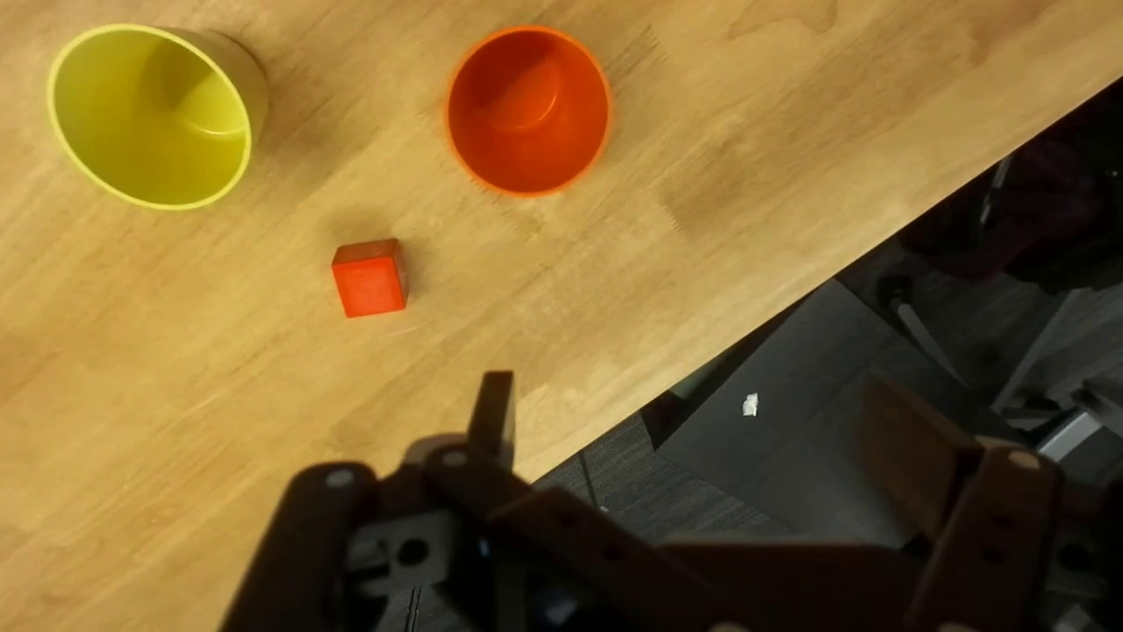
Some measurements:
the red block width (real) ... 40 millimetres
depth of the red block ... 380 millimetres
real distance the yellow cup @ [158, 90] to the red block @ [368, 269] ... 140 millimetres
